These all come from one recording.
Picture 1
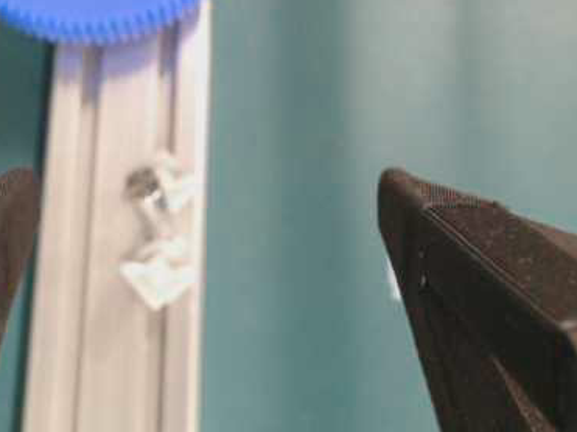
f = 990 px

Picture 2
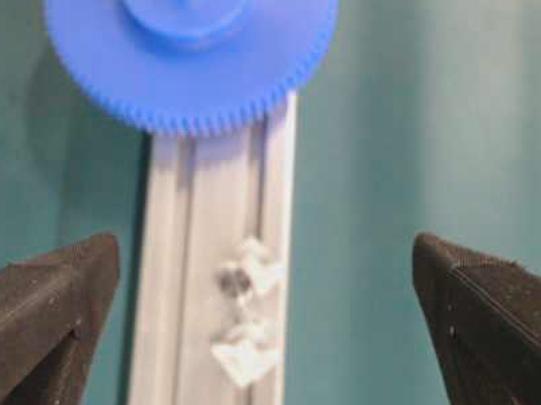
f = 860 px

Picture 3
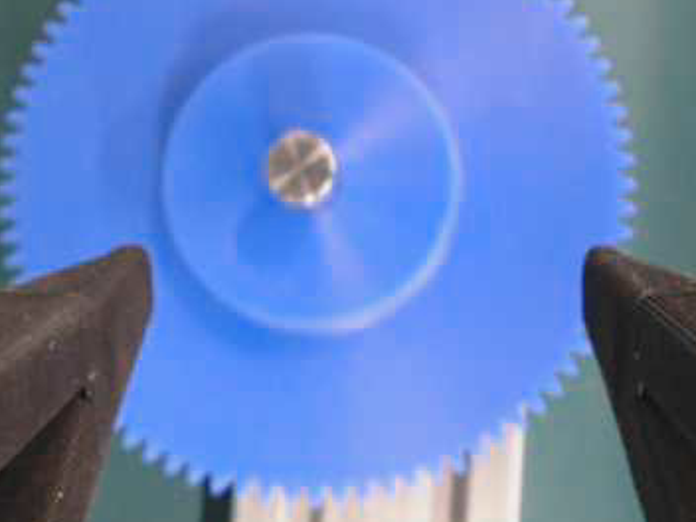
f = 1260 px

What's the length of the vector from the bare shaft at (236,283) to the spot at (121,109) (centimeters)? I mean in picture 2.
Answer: 8.4 centimetres.
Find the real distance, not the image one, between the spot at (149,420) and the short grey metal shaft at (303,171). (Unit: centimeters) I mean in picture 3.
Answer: 6.1 centimetres.
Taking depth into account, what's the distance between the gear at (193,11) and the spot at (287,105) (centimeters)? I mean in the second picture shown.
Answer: 5.7 centimetres.
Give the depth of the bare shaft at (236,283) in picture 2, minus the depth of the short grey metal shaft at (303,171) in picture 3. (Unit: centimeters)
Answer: 13.1 centimetres.
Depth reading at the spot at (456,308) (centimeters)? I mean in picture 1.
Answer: 12.7 centimetres.
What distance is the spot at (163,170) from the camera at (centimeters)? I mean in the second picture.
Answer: 36.0 centimetres.
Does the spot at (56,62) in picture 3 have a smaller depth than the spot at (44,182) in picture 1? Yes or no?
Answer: Yes.
